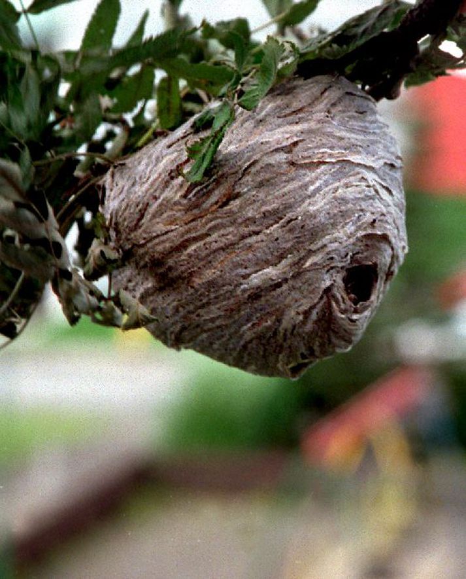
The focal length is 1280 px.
Any idea how far the nest entrance hole near (x=360, y=282) is from the green leaf near (x=210, y=142) (inches)? Number only.
Answer: 6.0
The green leaf near (x=210, y=142) — how long is it (inches)? Number only.
Answer: 2.3
Quick check: the wasp nest near (x=266, y=231) wider than 3 inches? Reply YES or NO.
Answer: YES.
